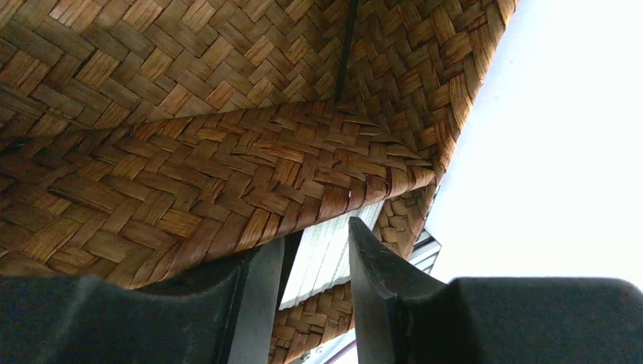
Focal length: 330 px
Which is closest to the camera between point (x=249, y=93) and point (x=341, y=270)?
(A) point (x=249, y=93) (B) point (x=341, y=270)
(A) point (x=249, y=93)
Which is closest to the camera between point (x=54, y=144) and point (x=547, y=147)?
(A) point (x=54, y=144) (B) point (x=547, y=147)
(A) point (x=54, y=144)
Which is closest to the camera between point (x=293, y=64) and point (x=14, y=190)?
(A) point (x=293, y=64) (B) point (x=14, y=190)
(B) point (x=14, y=190)
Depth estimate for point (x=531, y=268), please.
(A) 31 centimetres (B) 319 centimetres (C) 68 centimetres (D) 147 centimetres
(A) 31 centimetres
